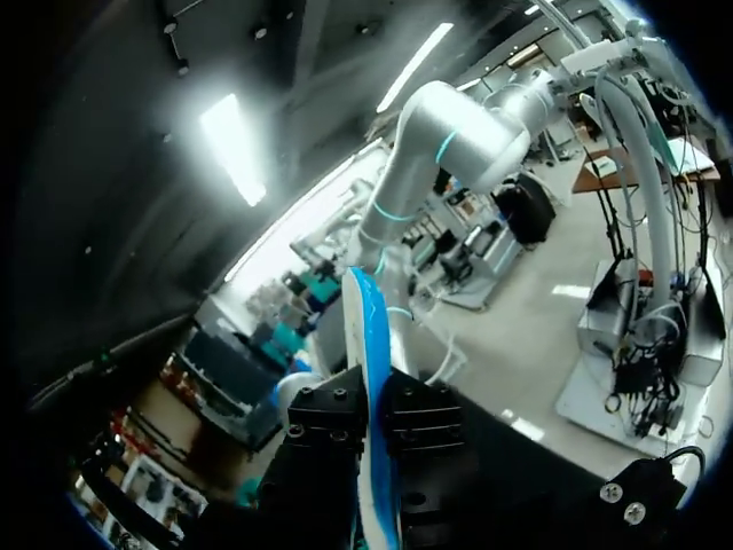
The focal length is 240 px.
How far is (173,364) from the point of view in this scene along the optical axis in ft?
8.772

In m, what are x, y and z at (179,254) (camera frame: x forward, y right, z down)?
(3.266, -3.453, -0.476)

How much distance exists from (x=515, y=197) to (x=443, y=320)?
4.123 feet

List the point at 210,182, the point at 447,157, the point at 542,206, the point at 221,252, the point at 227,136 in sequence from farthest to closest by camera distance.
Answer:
the point at 221,252
the point at 210,182
the point at 542,206
the point at 227,136
the point at 447,157

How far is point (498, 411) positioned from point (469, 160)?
4.218ft

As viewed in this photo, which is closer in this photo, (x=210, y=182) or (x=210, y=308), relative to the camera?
(x=210, y=182)

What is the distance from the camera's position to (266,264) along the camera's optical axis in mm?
4509

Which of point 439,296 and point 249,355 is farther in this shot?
point 439,296

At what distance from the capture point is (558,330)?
1094mm

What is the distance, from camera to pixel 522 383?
3.470ft

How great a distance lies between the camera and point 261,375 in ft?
5.140

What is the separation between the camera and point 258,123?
7.318 ft

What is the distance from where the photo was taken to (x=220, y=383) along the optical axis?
144.9 centimetres

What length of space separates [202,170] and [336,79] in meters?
2.100

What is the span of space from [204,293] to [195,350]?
144.30 inches

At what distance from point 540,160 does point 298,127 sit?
372.2 centimetres

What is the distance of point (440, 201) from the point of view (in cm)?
200.0

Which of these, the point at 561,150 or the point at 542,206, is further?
the point at 561,150

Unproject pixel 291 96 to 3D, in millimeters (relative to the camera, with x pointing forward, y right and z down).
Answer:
(2176, -994, -2239)

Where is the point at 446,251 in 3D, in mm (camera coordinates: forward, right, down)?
(2379, 737, -307)

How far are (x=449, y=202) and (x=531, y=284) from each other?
105.0 cm

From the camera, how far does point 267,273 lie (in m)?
4.511

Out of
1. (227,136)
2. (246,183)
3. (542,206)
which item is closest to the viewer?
(227,136)
